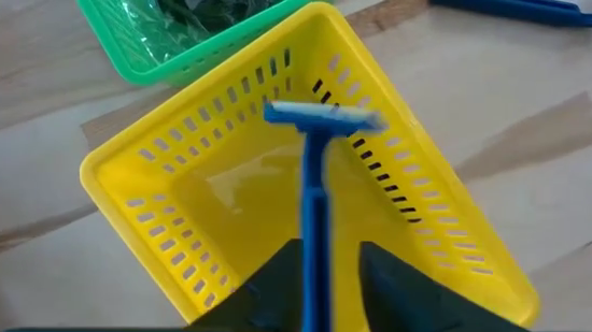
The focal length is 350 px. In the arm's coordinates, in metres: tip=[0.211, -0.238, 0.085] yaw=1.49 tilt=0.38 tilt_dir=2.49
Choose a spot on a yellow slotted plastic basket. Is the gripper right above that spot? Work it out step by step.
Yellow slotted plastic basket: at (220, 193)
Where the gripper would land: (329, 256)
Gap right in the image ~ -0.035 m
Gap up in the image ~ 0.018 m
Image right, in the arm's axes = (cos(yaw), sin(yaw)) = (cos(1.49), sin(1.49)) = (0.081, 0.997)
Image up, in the arm's axes = (-sin(yaw), cos(yaw)) = (-0.997, 0.081)
Move = gap right * image right + gap up * image up = -0.035 * (0.081, 0.997) + 0.018 * (-0.997, 0.081) = (-0.021, -0.033) m
Goal = tip + move = (0.211, -0.238) + (-0.021, -0.033) = (0.190, -0.271) m
Length of the move = sqrt((-0.021)**2 + (-0.033)**2) = 0.039 m
Lined up (within 0.02 m)? 0.039 >= 0.02, so no
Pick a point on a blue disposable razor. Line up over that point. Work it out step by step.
Blue disposable razor: at (314, 184)
Where the gripper would land: (329, 256)
Gap right in the image ~ -0.005 m
Gap up in the image ~ 0.024 m
Image right, in the arm's axes = (cos(yaw), sin(yaw)) = (cos(1.49), sin(1.49)) = (0.081, 0.997)
Image up, in the arm's axes = (-sin(yaw), cos(yaw)) = (-0.997, 0.081)
Move = gap right * image right + gap up * image up = -0.005 * (0.081, 0.997) + 0.024 * (-0.997, 0.081) = (-0.024, -0.003) m
Goal = tip + move = (0.211, -0.238) + (-0.024, -0.003) = (0.187, -0.241) m
Length of the move = sqrt((-0.024)**2 + (-0.003)**2) = 0.024 m
Lined up before moving (within 0.02 m)? 0.024 >= 0.02, so no
